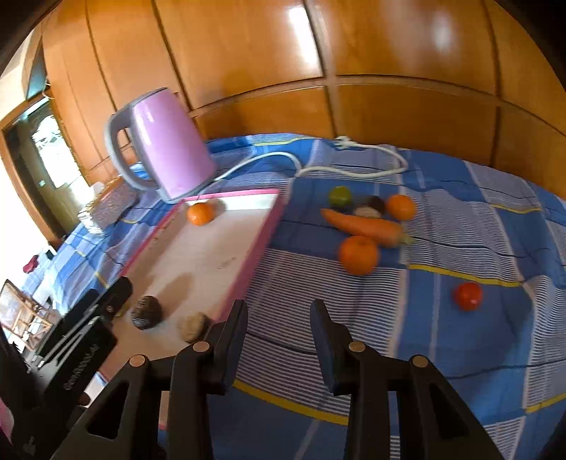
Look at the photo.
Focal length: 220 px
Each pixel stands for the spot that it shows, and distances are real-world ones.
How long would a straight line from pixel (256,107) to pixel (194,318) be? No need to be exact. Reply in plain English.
479 millimetres
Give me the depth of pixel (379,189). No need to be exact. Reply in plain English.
It's 290 millimetres away.
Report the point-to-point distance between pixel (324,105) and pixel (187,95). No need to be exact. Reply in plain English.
377 millimetres or so.
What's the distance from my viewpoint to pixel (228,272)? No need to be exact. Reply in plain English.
Estimated at 244 millimetres.
